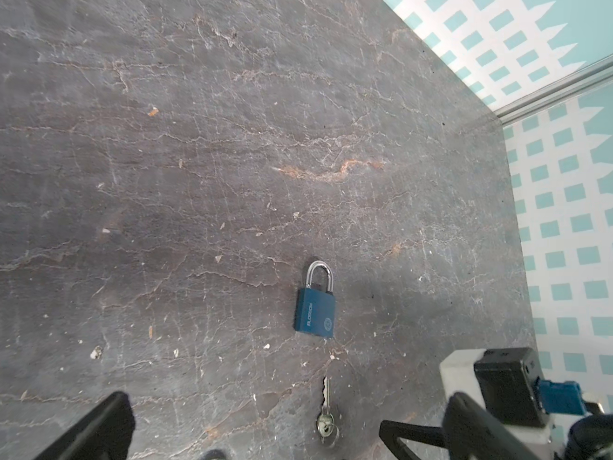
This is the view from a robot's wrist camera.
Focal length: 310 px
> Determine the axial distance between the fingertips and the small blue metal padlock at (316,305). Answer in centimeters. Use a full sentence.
For the fingertips to be even with the small blue metal padlock at (316,305), the arm must advance 15.3cm.
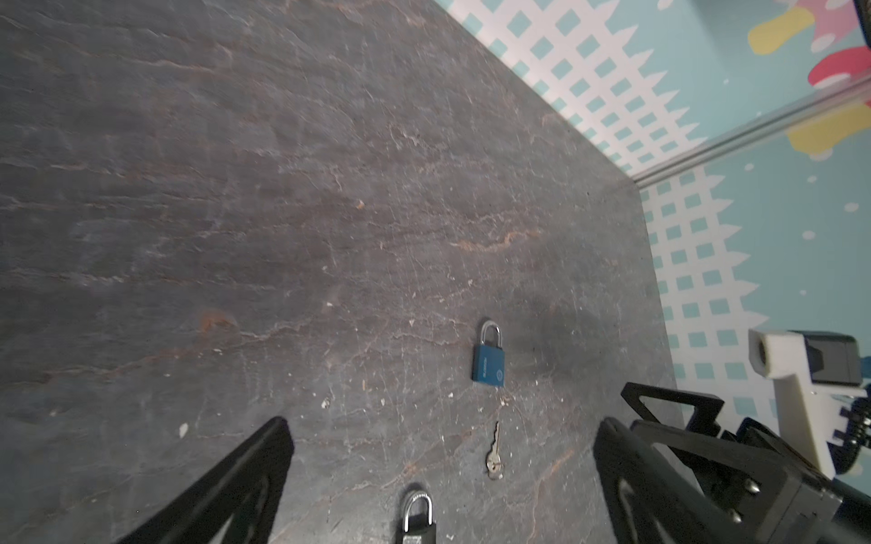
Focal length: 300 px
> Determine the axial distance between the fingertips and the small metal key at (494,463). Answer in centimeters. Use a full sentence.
For the fingertips to be even with the small metal key at (494,463), the arm must advance 12.5cm.
